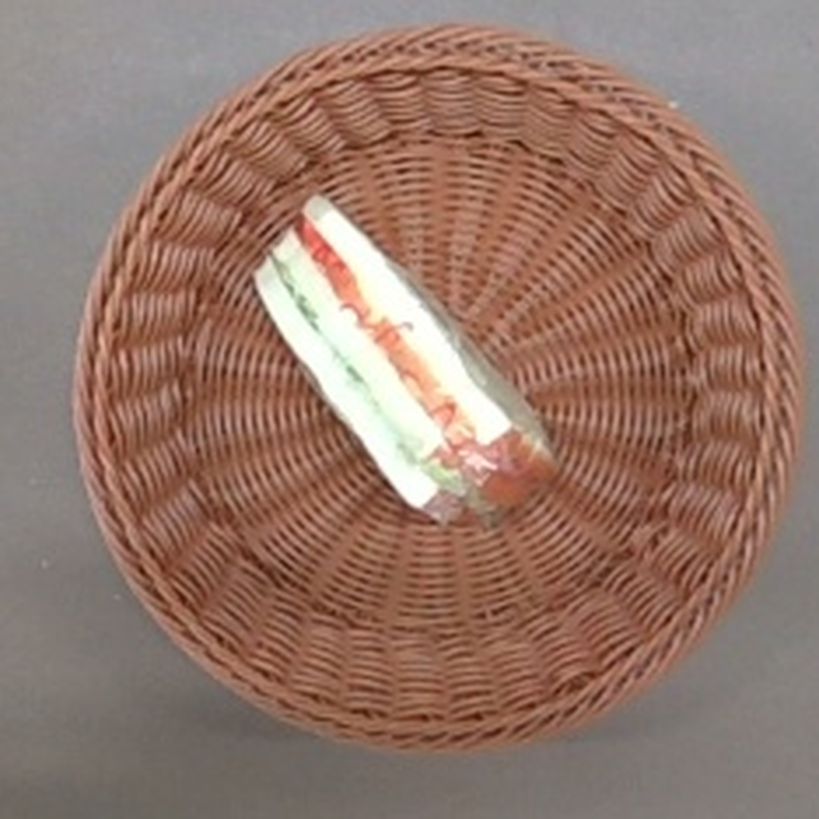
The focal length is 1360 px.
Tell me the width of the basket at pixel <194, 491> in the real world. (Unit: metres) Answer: approximately 0.29 metres
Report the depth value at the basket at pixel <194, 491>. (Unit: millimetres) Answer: approximately 595 millimetres
